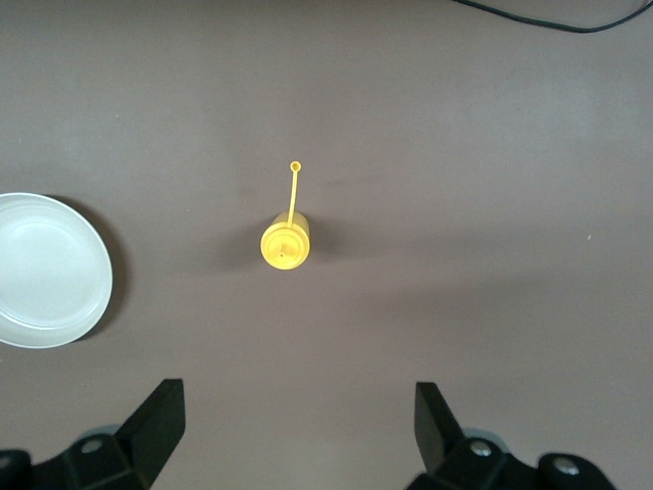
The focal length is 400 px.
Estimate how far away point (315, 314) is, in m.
0.545
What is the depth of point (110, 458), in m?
0.102
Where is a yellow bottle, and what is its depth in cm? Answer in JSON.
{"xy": [284, 242], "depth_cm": 37.3}
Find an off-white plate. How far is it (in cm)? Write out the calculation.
Pixel: (55, 264)
Edges: (56, 200), (56, 346)
Span in pixels = 346 − 200 = 146 px
Actual span ≈ 18.9 cm
Depth = focal length × actual span / span in pixels = 400 × 18.9 / 146 = 51.8 cm
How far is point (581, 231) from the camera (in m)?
0.552
